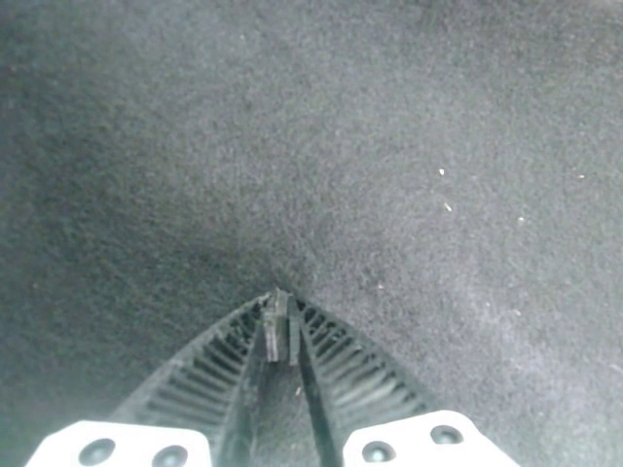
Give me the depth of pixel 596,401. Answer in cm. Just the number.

13.5

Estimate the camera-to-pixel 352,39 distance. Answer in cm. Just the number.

13.3

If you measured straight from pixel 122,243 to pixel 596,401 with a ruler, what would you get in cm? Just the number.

14.8

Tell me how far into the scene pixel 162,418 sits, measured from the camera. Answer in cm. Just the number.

7.9

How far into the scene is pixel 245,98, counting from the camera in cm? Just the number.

13.2

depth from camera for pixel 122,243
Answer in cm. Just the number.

12.0

